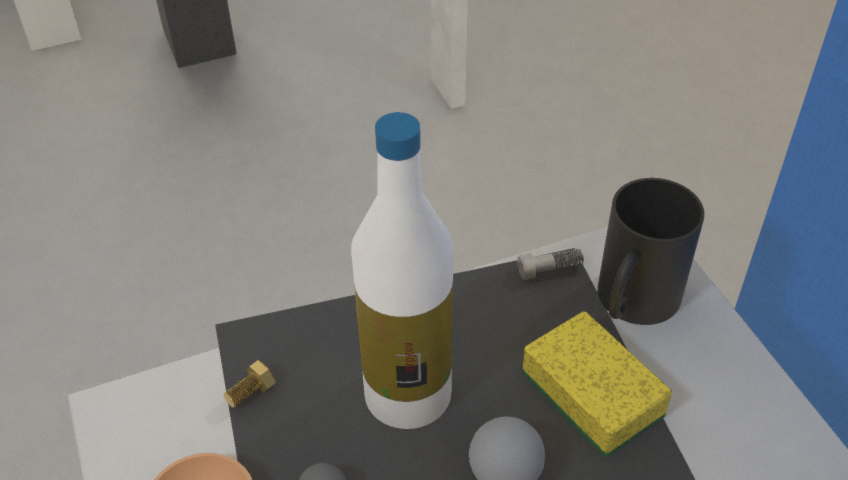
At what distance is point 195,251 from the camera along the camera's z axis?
2.11 m

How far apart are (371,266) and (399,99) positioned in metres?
1.78

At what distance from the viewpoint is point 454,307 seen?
941mm

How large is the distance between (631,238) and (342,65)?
180.3 centimetres

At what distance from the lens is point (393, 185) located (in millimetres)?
676

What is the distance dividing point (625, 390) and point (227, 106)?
180.3 cm

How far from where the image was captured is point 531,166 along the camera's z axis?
89.82 inches

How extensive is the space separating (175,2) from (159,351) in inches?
37.13

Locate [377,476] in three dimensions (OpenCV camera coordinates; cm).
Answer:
(-3.8, 19.4, 81.6)

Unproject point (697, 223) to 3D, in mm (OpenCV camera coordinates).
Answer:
(241, -15, 879)

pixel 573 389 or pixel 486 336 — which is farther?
pixel 486 336

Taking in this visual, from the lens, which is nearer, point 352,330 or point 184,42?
point 352,330

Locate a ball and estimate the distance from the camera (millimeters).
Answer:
(507, 451), 765 millimeters

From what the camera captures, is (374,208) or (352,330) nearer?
(374,208)

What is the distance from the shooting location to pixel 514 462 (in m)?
0.76

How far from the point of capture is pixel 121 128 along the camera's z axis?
239.2 centimetres

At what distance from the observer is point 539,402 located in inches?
34.06

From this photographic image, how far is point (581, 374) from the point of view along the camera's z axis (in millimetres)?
839
